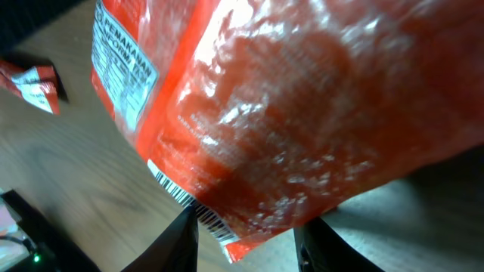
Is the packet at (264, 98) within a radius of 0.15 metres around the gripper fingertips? Yes
